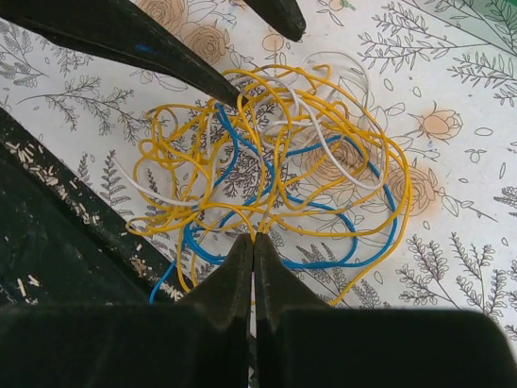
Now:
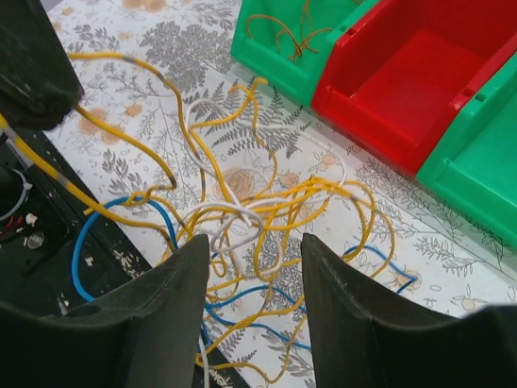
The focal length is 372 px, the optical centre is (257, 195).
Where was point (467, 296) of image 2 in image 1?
out of view
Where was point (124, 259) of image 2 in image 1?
[22, 152]
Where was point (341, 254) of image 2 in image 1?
[333, 99]
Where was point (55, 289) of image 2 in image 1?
out of view
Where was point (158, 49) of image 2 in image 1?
out of view
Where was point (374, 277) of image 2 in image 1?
[387, 126]
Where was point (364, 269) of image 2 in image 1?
[371, 117]
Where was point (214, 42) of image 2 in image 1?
out of view
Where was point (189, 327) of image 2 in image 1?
on the gripper
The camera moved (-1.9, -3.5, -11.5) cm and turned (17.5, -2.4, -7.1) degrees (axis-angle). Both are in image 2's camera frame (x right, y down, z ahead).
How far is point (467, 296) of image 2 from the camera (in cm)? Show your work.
Match in image 1: out of view, so can't triangulate
Estimated depth ≈ 29.2 cm
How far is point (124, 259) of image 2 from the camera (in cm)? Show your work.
Match in image 1: (22, 152)
Lens distortion: small
Without the rotation = (22, 152) rotated by (-17.5, 2.4, 7.1) degrees = (43, 239)
Parallax in x = 43 - 124 = -81 px
Pixels from centre = 43 - 257 = -214 px
Depth = (focal length * move right - pixels from centre * move ahead) / parallax = (372 * (-1.9) - (-214) * (-11.5)) / (-81) = (-706.8 - 2461) / (-81) = -3167.8 / (-81) = 39.1 cm
